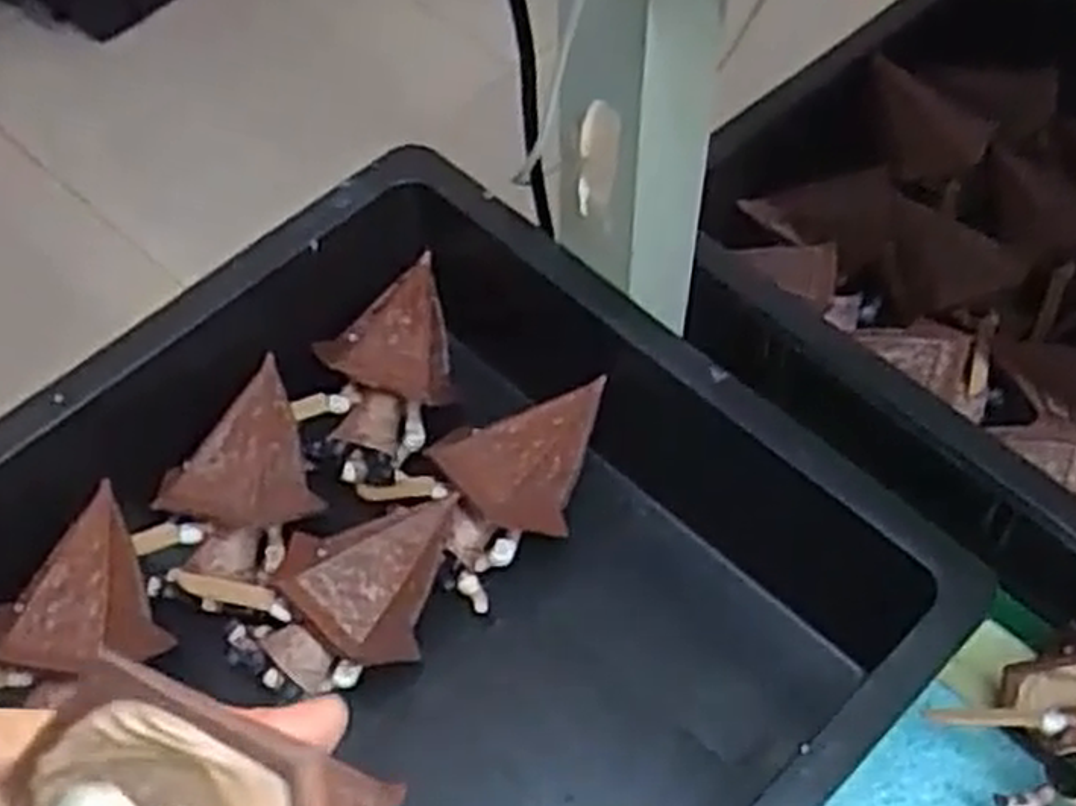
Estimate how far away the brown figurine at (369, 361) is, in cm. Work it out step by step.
Edges: (422, 254), (422, 496)
Physical span ≈ 10.7 cm
Apparent span = 496 - 254 = 242 px
Focal length ≈ 1160 px
Distance from the camera = focal length * physical span / apparent span = 1160 * 10.7 / 242 = 51.3 cm
